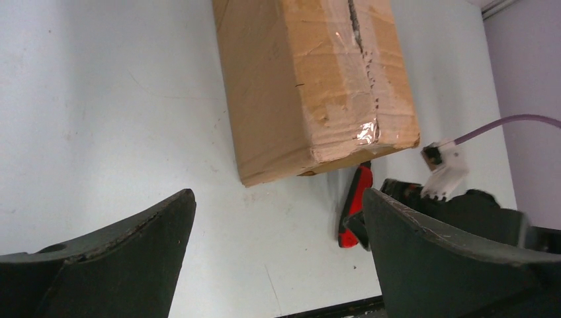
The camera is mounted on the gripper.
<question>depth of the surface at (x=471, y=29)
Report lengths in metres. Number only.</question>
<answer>0.770</answer>
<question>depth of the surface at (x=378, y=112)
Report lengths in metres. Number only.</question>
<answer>0.250</answer>
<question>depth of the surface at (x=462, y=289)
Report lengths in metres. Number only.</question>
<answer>0.068</answer>
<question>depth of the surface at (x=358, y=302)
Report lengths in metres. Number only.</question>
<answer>0.459</answer>
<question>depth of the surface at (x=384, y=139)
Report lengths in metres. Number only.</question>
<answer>0.250</answer>
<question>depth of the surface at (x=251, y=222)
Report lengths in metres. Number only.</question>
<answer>0.402</answer>
